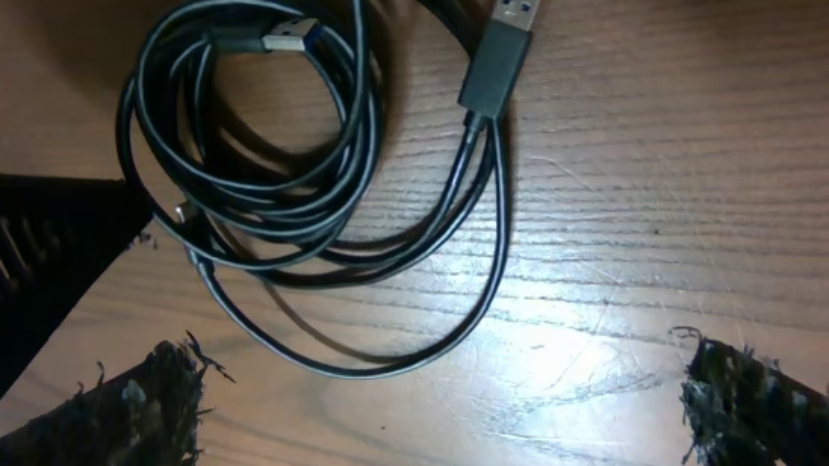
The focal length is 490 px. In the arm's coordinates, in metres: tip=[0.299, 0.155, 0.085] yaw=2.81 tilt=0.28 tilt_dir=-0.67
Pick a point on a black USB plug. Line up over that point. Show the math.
Black USB plug: pixel (490, 67)
Spot straight below the gripper: (498, 226)
Error right in the image ≈ -0.003 m
Error up in the image ≈ 0.057 m
Image right, in the arm's axes = (cos(yaw), sin(yaw)) = (cos(2.81), sin(2.81)) = (-0.946, 0.326)
Image up, in the arm's axes = (-sin(yaw), cos(yaw)) = (-0.326, -0.946)
Move = error right × image right + error up × image up = -0.003 × (-0.946, 0.326) + 0.057 × (-0.326, -0.946) = (-0.016, -0.055) m
Goal = tip + move = (0.299, 0.155) + (-0.016, -0.055) = (0.283, 0.100) m
Distance to move = √((-0.016)² + (-0.055)²) = 0.057 m
Already lined up (within 0.02 m)? 0.057 ≥ 0.02, so no
